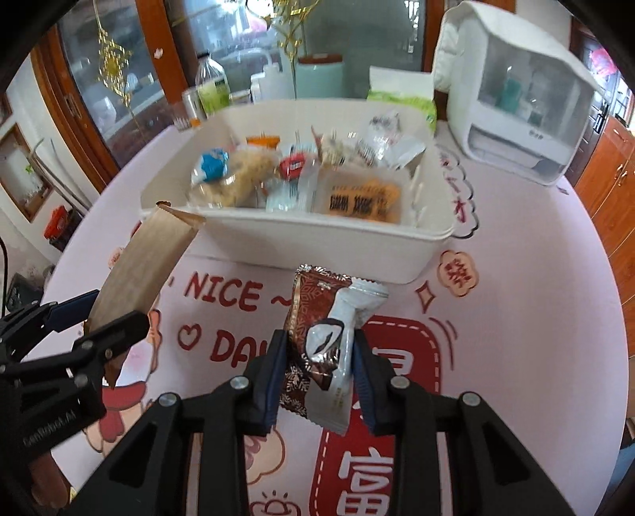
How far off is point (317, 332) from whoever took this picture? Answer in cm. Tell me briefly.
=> Approximately 10.5 cm.
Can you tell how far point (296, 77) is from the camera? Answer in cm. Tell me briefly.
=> Close to 35.8 cm.
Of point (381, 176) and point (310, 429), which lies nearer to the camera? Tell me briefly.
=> Should be point (310, 429).
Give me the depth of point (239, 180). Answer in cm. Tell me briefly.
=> It's roughly 23.9 cm from the lens.
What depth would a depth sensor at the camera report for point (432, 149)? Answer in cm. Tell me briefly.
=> Approximately 20.7 cm.
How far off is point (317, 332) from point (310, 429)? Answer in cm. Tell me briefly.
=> 11.8 cm
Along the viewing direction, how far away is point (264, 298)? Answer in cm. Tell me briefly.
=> Looks like 23.0 cm.
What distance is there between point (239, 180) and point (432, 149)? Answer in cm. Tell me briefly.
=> approx 20.7 cm
